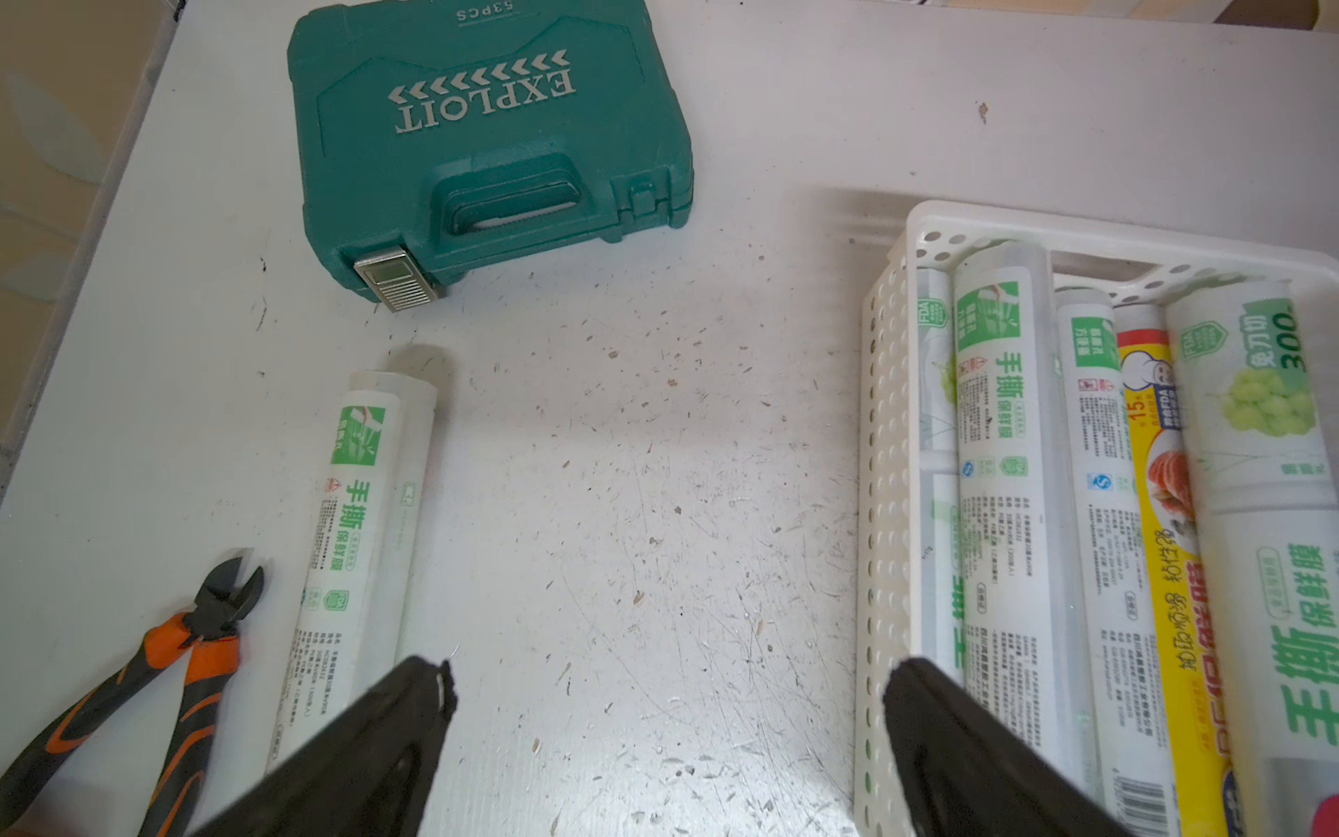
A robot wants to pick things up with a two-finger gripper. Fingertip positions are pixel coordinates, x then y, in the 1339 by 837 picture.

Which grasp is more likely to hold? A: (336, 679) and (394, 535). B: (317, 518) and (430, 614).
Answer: B

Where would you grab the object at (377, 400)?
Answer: [[315, 511], [440, 575]]

